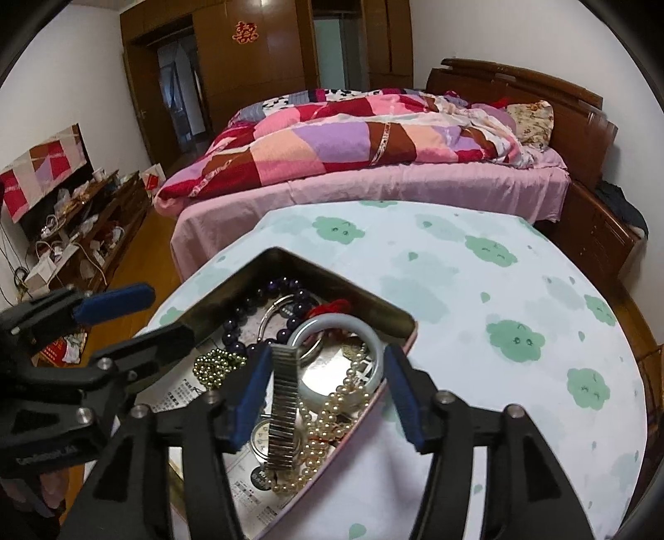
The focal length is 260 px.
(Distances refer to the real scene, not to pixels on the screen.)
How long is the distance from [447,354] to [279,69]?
326.0cm

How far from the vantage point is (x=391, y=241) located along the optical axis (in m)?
0.283

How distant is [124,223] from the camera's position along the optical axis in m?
1.485

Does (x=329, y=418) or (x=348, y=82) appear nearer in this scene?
(x=329, y=418)

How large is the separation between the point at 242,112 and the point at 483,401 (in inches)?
77.41

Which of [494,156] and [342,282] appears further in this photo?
[494,156]

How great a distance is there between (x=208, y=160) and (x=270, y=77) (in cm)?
240.7

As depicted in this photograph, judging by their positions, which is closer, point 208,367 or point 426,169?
point 208,367

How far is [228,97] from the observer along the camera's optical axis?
7.380ft

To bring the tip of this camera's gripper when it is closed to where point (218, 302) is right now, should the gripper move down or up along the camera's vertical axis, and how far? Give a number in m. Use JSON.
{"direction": "up", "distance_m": 0.021}

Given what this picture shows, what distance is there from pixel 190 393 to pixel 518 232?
421 millimetres

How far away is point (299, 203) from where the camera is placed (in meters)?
0.754

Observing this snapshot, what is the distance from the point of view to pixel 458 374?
0.174 m

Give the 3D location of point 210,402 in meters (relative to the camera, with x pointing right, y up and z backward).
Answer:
(-0.038, -0.039, -0.071)

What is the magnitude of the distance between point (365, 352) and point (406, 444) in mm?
80

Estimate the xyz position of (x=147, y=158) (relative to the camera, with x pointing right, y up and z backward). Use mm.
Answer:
(-2180, 1554, -2305)

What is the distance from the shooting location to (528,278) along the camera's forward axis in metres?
0.221

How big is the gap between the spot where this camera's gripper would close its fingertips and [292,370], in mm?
20

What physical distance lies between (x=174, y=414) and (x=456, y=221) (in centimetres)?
34.7

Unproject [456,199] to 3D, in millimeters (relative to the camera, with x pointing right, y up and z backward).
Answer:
(496, 315, -821)

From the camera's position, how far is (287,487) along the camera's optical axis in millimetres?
125

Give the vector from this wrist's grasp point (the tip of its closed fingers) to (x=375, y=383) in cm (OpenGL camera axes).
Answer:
(3.4, -3.3, -3.5)

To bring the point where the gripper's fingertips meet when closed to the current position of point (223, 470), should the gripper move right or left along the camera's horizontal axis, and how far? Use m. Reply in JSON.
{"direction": "left", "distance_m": 0.028}

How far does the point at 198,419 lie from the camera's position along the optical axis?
0.063 metres

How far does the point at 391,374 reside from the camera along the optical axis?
10.3 cm

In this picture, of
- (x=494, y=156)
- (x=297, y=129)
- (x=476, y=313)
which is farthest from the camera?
(x=494, y=156)

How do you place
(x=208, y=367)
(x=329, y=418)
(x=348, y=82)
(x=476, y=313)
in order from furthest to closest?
(x=348, y=82) > (x=476, y=313) > (x=208, y=367) > (x=329, y=418)
